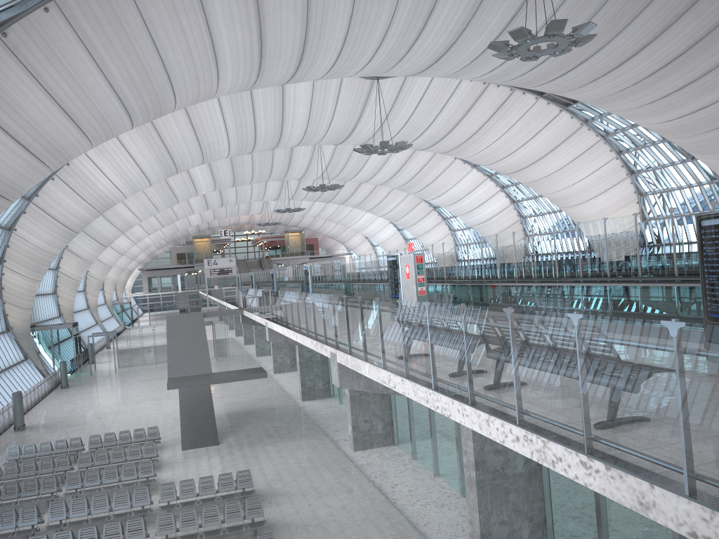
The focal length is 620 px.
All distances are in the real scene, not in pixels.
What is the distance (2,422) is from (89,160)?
16.8m

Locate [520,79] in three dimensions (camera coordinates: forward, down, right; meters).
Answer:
(35.75, -10.90, 9.25)

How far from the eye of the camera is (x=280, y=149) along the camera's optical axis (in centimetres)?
6051

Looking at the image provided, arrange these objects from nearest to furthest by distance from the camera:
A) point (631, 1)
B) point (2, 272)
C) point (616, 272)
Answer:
point (616, 272)
point (631, 1)
point (2, 272)

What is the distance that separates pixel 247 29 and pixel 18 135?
9792mm

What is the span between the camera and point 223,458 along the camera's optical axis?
74.3ft

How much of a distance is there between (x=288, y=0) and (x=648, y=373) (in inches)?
947

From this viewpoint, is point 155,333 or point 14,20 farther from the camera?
point 155,333

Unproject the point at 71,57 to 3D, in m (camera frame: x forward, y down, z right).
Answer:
(22.52, -7.66, -10.42)

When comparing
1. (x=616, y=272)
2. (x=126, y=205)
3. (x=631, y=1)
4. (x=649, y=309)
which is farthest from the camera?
(x=126, y=205)

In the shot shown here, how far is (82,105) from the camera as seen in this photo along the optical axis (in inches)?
969

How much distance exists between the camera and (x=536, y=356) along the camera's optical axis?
204 inches

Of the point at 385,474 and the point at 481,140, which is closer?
the point at 385,474

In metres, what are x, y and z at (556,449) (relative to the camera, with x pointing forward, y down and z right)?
(5.04, 1.46, 1.59)

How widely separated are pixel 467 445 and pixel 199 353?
50.5 feet

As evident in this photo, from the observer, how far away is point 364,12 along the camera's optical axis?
26555 millimetres

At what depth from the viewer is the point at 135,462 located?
2157 centimetres

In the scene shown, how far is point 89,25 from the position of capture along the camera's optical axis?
2188 cm

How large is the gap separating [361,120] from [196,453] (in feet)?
97.7

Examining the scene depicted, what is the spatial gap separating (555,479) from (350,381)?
482 centimetres

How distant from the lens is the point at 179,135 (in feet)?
136

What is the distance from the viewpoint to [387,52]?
30.4 meters

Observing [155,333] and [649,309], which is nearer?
[649,309]
